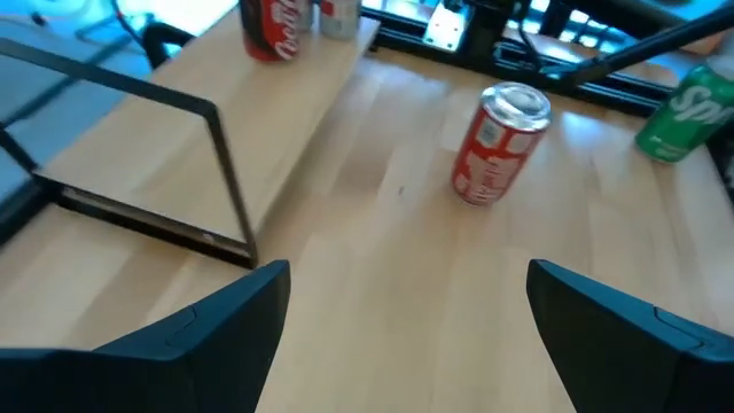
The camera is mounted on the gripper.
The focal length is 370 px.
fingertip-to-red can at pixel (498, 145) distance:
0.26 metres
